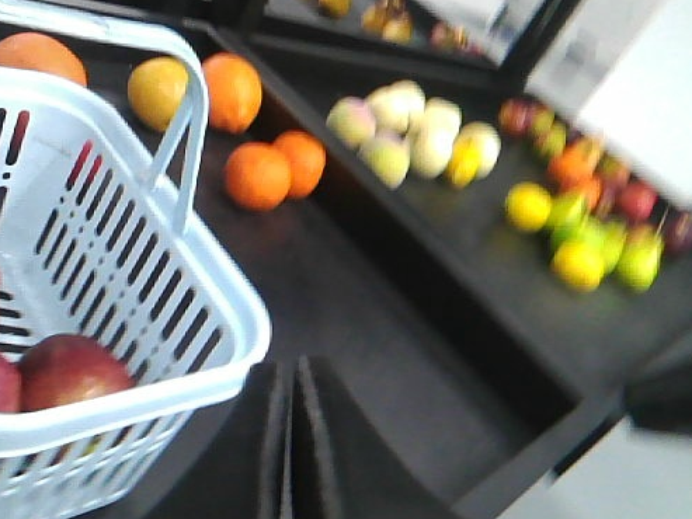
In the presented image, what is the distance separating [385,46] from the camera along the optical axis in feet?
4.673

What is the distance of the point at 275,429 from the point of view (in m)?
0.091

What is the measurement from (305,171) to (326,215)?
2.99 inches

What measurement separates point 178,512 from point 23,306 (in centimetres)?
47.7

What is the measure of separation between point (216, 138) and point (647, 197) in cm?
107.7

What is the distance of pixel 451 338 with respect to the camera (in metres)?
0.775

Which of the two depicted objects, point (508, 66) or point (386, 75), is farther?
point (508, 66)

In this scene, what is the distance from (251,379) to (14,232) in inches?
18.39

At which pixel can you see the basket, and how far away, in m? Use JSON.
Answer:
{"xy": [216, 284], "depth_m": 0.400}

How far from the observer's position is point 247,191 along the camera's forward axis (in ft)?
2.430

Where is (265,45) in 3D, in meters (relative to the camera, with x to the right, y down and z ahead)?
(-0.121, -0.327, 1.044)

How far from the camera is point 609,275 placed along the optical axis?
125.3cm

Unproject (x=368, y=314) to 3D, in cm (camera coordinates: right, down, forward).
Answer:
(2.4, 5.9, 74.7)

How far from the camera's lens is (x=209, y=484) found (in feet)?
0.257

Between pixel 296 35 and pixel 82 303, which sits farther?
pixel 296 35

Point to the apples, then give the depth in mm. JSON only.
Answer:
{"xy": [66, 368], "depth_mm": 392}

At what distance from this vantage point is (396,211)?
81.6 cm

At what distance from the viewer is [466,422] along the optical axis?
0.691 m

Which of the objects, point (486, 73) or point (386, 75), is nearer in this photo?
point (386, 75)
